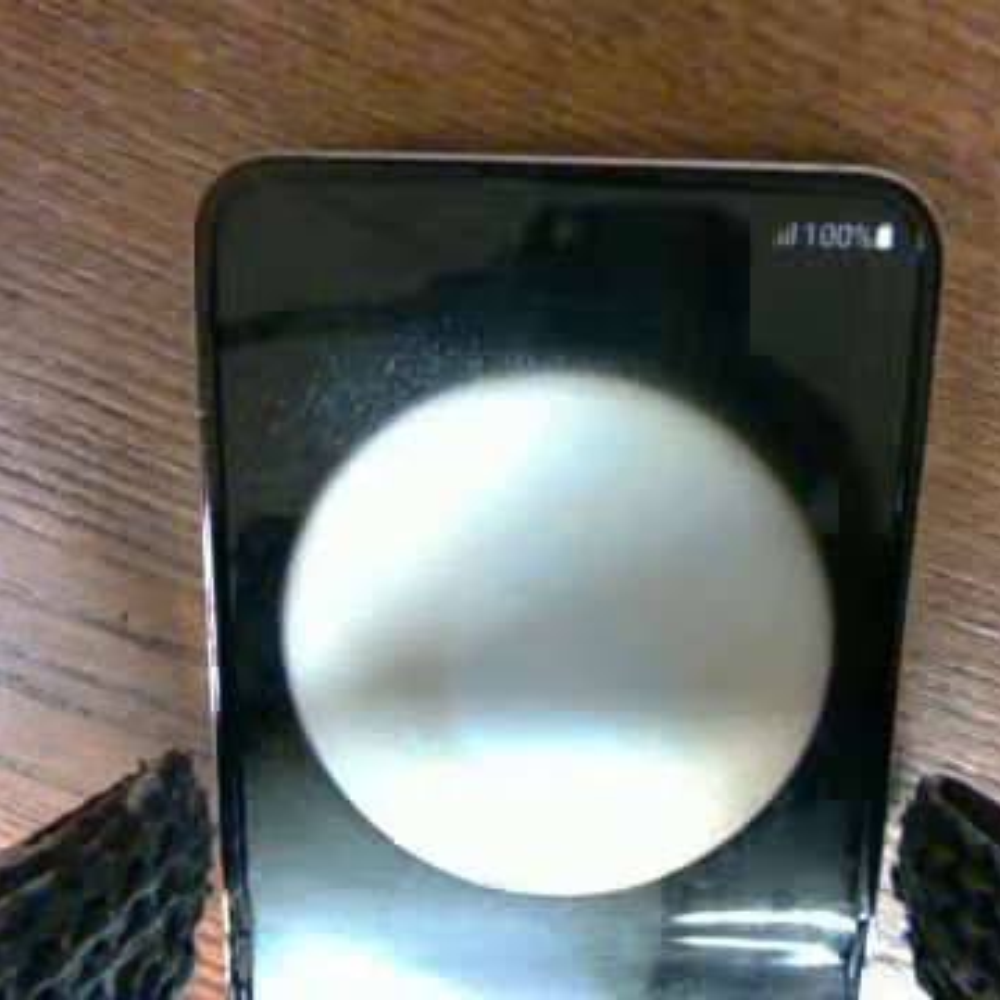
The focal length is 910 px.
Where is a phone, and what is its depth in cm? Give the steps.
Pixel: (723, 287)
Opposite edges: (209, 576), (906, 576)
Span in pixels = 906 - 209 = 697 px
True span: about 7.4 cm
Depth = focal length * true span / span in pixels = 910 * 7.4 / 697 = 9.7 cm
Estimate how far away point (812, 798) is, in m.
0.099
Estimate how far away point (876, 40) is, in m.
0.094
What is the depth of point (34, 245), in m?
0.099
